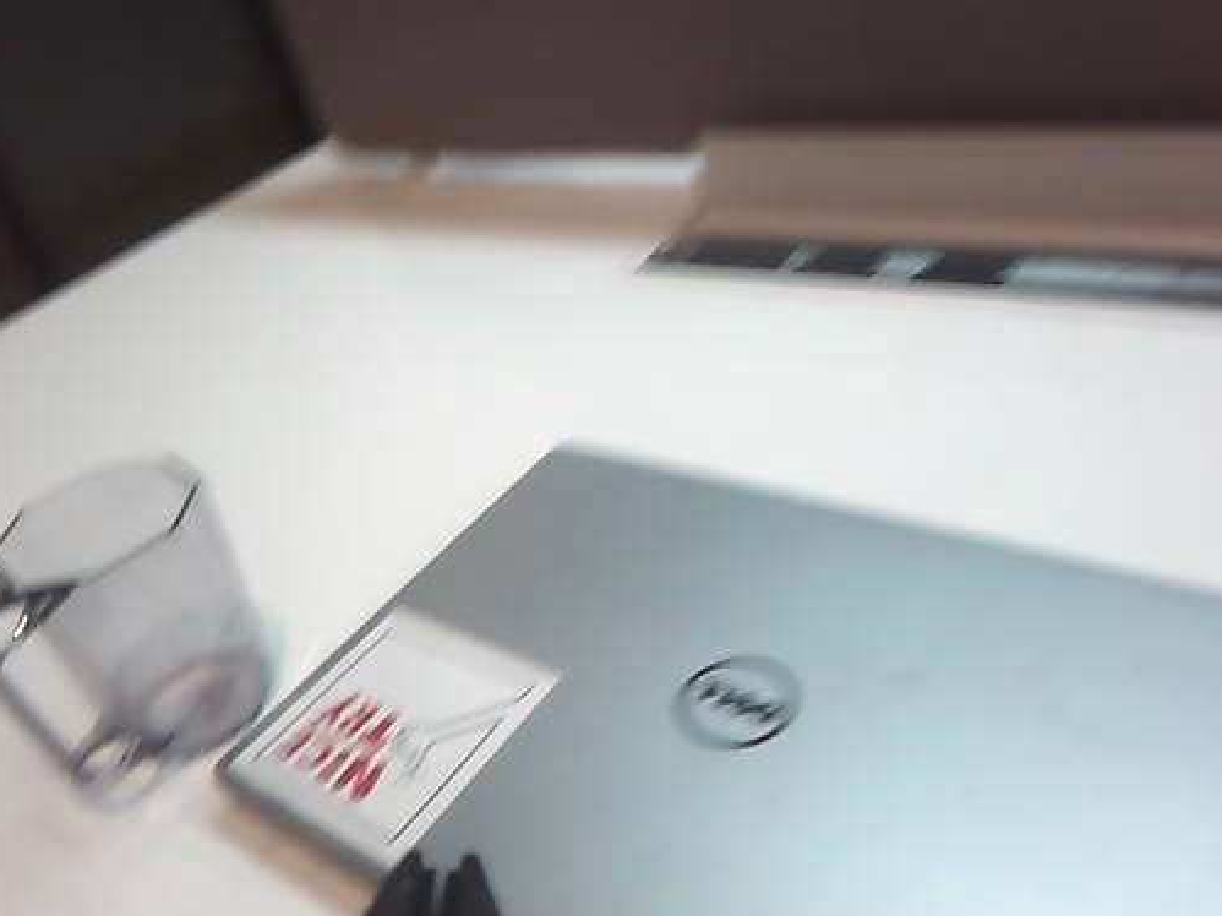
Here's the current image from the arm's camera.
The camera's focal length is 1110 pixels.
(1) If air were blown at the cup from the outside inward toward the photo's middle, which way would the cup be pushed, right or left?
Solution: right
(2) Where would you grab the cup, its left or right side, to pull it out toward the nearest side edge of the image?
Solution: left
